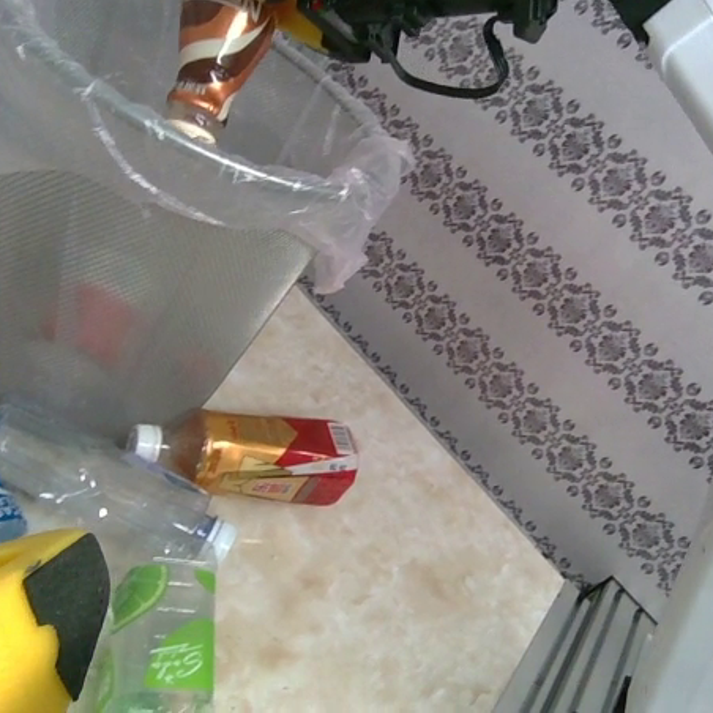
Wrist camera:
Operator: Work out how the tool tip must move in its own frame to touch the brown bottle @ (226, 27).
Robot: left: 11.2cm, up: 7.8cm and forward: 34.2cm
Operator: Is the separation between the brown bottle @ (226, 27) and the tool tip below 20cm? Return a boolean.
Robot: false
